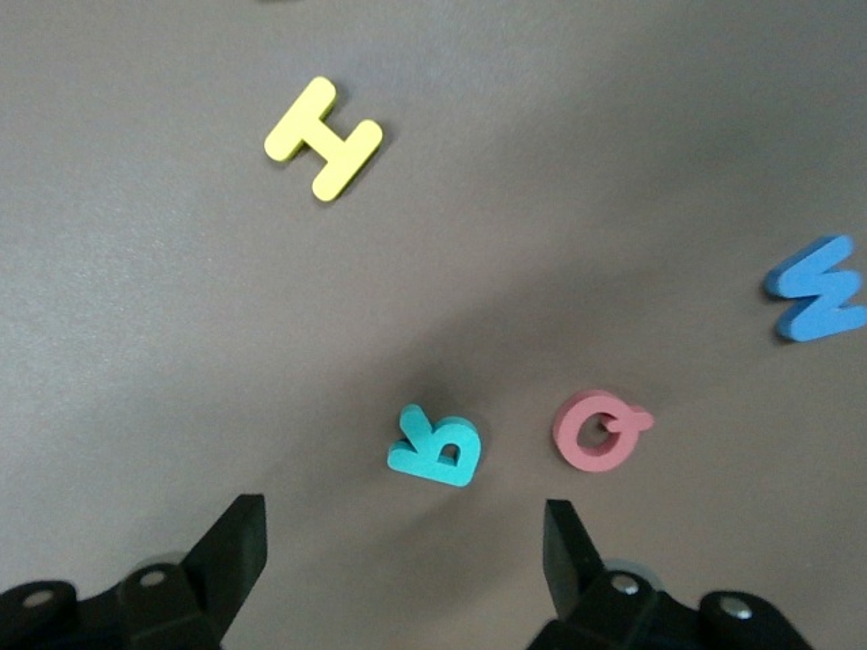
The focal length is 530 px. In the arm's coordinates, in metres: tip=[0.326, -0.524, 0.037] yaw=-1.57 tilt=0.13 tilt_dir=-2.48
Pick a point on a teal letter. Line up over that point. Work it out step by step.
Teal letter: pixel (438, 447)
Spot straight below the gripper: (403, 471)
Gap right in the image ≈ 0.014 m
Gap up in the image ≈ 0.009 m
Image right, in the arm's axes = (cos(yaw), sin(yaw)) = (cos(-1.57), sin(-1.57)) = (0.001, -1.000)
Image up, in the arm's axes = (-sin(yaw), cos(yaw)) = (1.000, 0.001)
Move = gap right × image right + gap up × image up = 0.014 × (0.001, -1.000) + 0.009 × (1.000, 0.001) = (0.009, -0.014) m
Target = tip + move = (0.326, -0.524) + (0.009, -0.014) = (0.335, -0.538) m
Length of the move = √(0.009² + (-0.014)²) = 0.017 m
Lined up already (within 0.02 m)? 0.017 < 0.02, so yes
